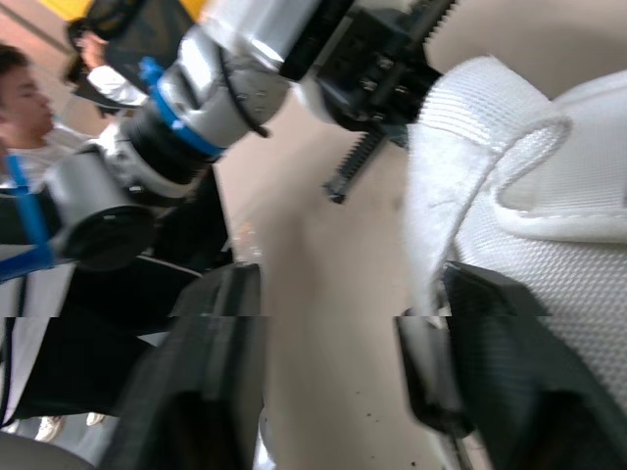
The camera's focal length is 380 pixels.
1. Say whether the surface at (596, 308) is located less than 3 cm from the camera that shot this. Reply YES or NO.
NO
2. I want to know how far the surface at (141, 230) is from the camera.
26.8 cm
3. Work out how far the surface at (330, 214) is from the camera's viewpoint.
27.7 cm
4. Find the distance between the surface at (451, 227) and the camera.
8.8 cm
5. the depth at the surface at (309, 394)?
21.3 cm
6. how far away is the surface at (478, 136) from the camera in this shot
8.0 cm
7. How far off is the surface at (516, 93) from whoever took this picture?
8.0 cm
8. Please compute the straight-line distance between the surface at (141, 230) and the surface at (516, 93).
25.0 cm
